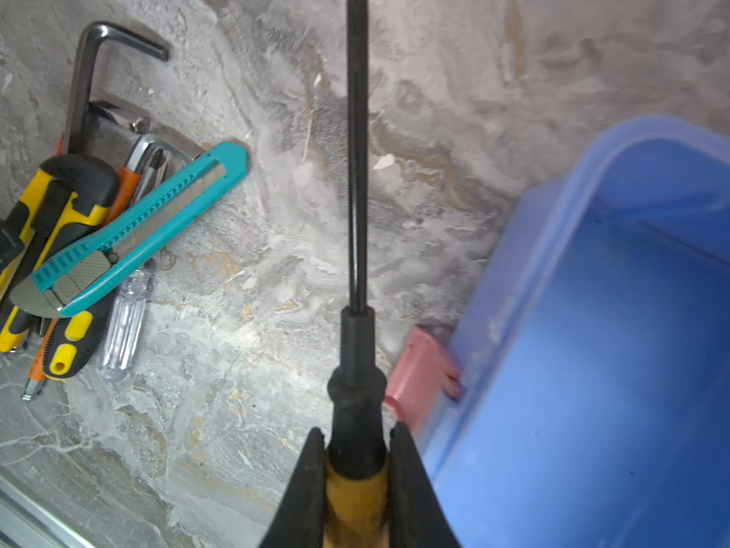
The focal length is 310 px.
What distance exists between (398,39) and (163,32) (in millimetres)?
151

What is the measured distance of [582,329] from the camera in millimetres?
184

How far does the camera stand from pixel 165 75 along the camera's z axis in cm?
19.0

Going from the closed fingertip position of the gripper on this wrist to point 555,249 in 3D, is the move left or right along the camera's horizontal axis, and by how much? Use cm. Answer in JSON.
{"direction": "right", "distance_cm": 7.4}

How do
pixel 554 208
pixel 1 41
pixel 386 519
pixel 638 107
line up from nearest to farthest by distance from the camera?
pixel 386 519
pixel 554 208
pixel 638 107
pixel 1 41

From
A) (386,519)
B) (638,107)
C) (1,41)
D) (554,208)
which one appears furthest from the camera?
(1,41)

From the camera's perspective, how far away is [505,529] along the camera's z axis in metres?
0.198

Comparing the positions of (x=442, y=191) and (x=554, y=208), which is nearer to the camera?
(x=554, y=208)

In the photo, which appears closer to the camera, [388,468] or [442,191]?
[388,468]

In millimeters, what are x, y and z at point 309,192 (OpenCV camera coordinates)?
(-36, -48, 190)

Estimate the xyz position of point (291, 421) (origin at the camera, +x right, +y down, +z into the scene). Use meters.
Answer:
(-0.050, 0.093, 0.204)

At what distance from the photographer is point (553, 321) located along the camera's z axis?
0.184 metres

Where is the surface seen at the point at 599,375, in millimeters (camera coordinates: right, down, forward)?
(135, 55, 186)

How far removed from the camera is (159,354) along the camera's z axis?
20.7cm

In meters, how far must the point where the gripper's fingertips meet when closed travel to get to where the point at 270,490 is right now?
0.158

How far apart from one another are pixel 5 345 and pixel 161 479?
136 millimetres

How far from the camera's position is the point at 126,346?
0.655 ft

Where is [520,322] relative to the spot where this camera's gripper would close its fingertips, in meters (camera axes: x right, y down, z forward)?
(0.063, -0.033, 0.020)

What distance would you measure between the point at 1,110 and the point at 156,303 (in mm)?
171

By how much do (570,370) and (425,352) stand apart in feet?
0.286

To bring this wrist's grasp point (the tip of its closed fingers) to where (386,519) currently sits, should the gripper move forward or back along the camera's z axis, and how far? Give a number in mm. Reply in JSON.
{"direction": "back", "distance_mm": 32}

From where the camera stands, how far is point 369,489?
2.71 inches

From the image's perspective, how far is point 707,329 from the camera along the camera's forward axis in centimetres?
18.1

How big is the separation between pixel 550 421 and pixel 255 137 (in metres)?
0.243

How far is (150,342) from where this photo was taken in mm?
207

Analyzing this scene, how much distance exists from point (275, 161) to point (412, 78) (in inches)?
3.73
